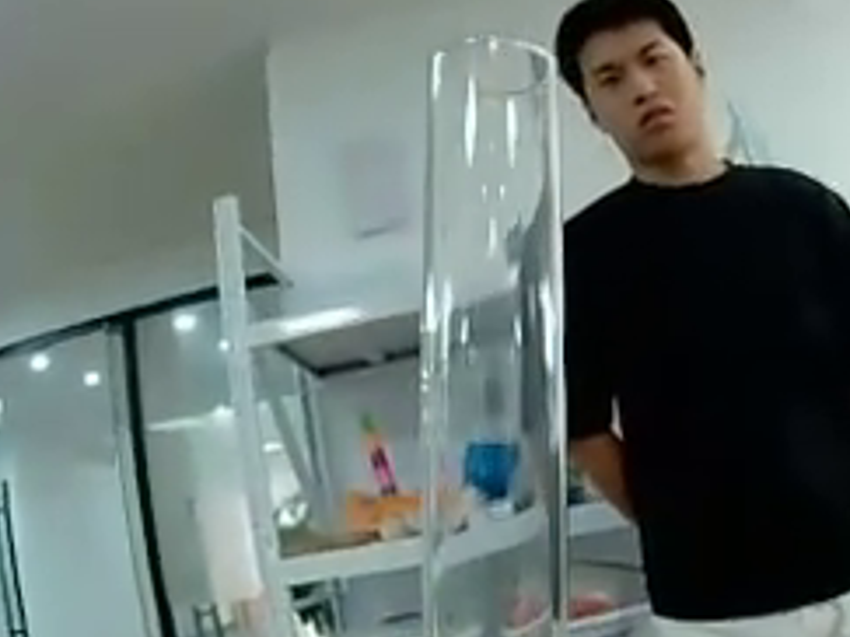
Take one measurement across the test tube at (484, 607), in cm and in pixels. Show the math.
Physical span ~ 1.9 cm
Edges: (424, 608), (557, 606)
Span in the image = sqrt((557 - 424)**2 + (608 - 606)**2) = 133 px
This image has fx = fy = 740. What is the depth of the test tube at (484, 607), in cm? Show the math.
Depth = focal length * physical span / span in the image = 740 * 1.9 / 133 = 10.6 cm
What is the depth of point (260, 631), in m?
3.255
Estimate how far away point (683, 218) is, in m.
0.917
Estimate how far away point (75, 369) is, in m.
3.450
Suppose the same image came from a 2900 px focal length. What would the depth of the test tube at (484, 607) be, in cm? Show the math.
Depth = focal length * physical span / span in the image = 2900 * 1.9 / 133 = 41.4 cm
